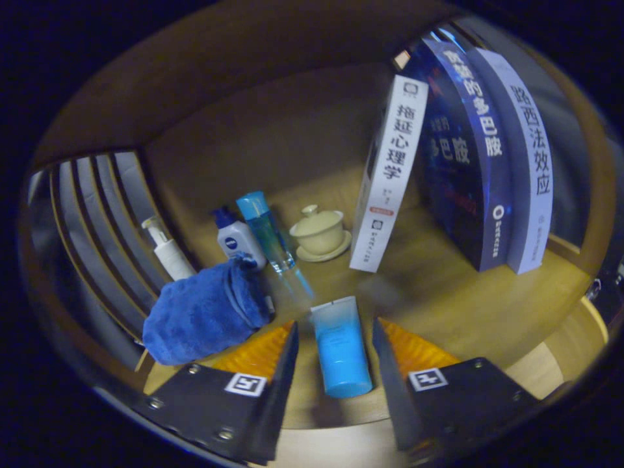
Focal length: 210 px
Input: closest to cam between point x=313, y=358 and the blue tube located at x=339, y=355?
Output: blue tube located at x=339, y=355
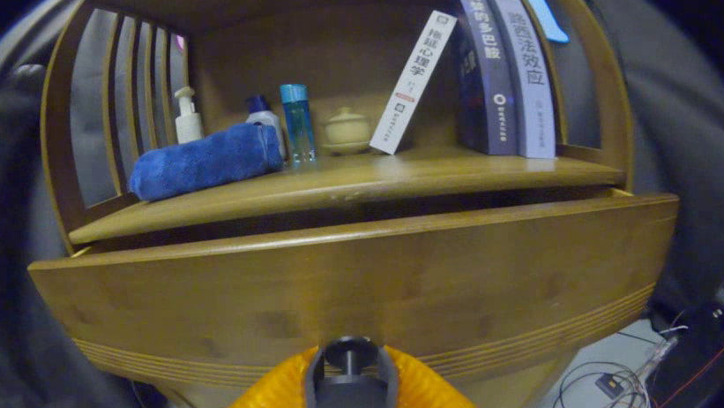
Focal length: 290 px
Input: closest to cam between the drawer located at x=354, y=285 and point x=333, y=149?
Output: drawer located at x=354, y=285
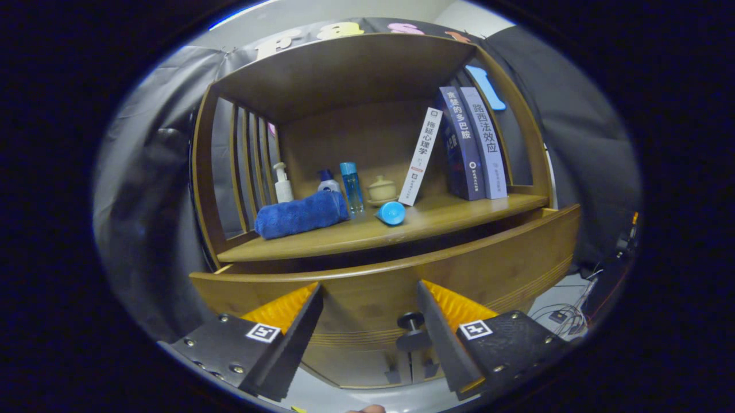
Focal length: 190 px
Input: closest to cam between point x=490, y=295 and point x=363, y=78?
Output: point x=490, y=295
